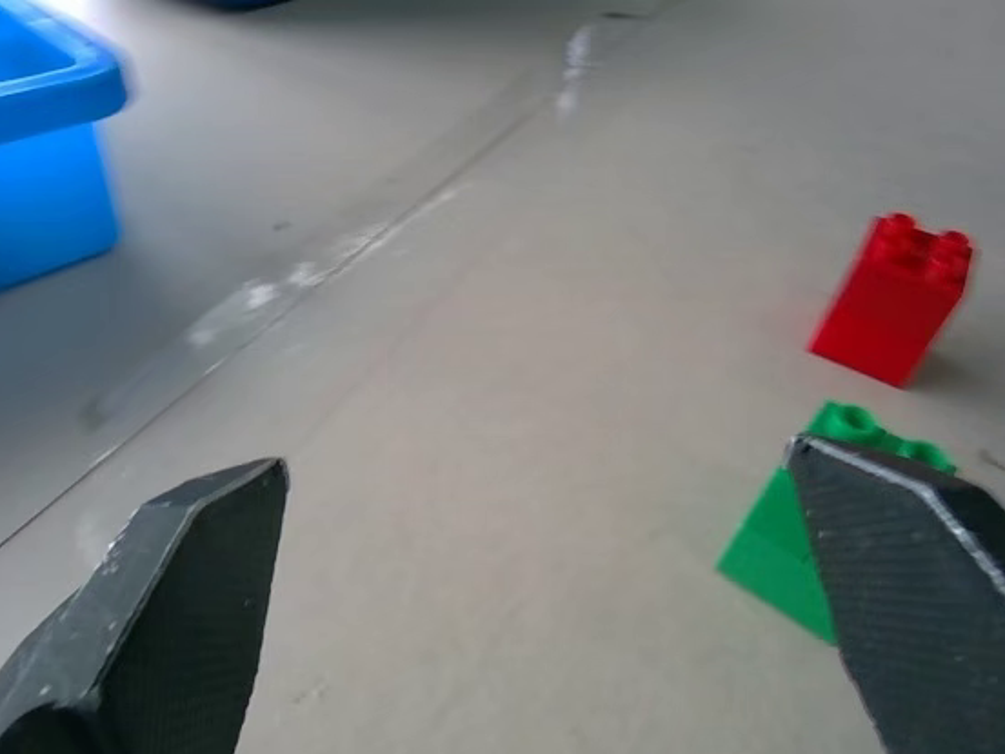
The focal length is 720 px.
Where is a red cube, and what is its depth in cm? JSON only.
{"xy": [891, 302], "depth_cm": 21.0}
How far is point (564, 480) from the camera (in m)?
0.19
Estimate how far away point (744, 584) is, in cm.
16.7
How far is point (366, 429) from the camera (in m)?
0.20
